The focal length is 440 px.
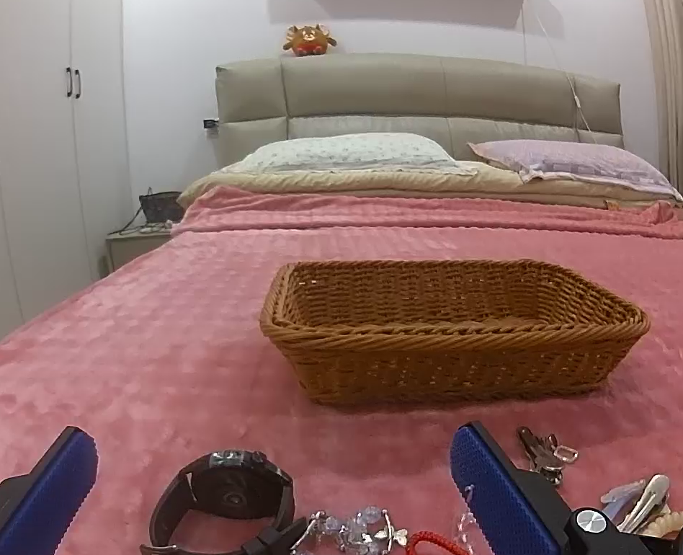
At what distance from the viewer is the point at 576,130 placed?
5.806 feet

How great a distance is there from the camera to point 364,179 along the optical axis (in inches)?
48.72

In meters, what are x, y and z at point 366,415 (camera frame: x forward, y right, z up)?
(0.283, 0.018, -0.090)

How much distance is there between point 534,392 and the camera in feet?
0.966

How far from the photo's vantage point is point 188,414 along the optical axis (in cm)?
27.6

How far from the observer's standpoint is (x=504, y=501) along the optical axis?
7.9cm

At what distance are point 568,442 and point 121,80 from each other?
88.15 inches

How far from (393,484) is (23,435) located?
246 millimetres

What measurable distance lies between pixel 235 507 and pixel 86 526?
0.079 m

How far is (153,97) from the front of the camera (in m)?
1.875

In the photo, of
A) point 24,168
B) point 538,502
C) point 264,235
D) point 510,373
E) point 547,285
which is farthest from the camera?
point 24,168

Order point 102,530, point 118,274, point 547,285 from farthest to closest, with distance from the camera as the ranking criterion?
point 118,274 → point 547,285 → point 102,530

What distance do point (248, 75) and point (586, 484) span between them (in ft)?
6.092

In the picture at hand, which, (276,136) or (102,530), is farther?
(276,136)

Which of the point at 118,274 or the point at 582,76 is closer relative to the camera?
the point at 118,274

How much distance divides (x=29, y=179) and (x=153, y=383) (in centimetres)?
130.6

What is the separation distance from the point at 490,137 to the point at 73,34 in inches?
69.30

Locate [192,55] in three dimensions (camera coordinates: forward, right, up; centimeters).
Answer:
(182.8, -66.6, 106.8)

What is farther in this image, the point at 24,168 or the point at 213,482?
the point at 24,168

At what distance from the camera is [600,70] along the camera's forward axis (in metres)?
1.850

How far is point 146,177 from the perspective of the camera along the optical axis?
1976mm

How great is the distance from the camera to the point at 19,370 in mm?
323

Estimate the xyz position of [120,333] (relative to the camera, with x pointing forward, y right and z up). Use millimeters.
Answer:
(416, -227, -56)
